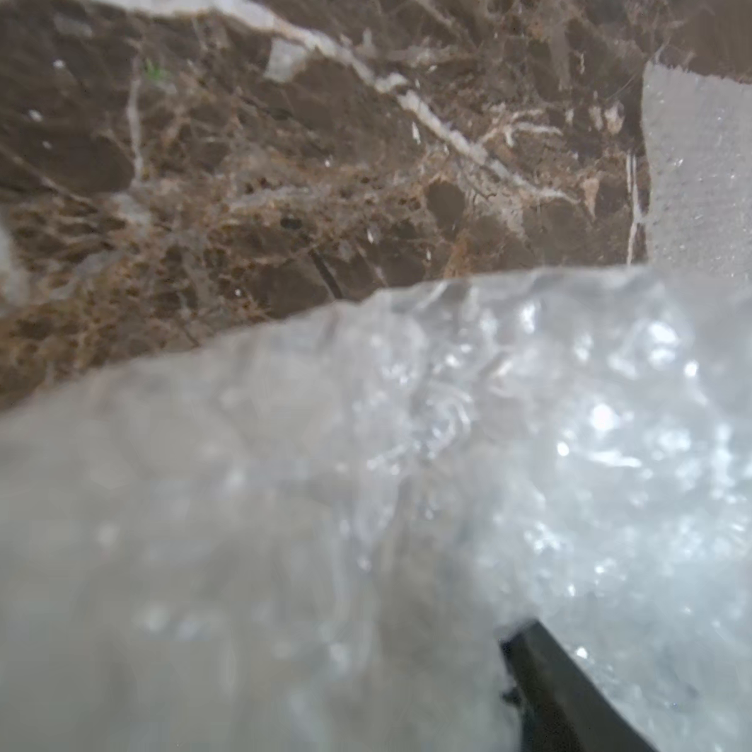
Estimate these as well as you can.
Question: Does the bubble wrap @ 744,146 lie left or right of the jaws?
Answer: Right.

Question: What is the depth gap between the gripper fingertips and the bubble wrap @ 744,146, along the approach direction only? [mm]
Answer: About 214 mm.

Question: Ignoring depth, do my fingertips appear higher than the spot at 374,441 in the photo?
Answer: No.

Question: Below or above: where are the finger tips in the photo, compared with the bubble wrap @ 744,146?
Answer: Below.

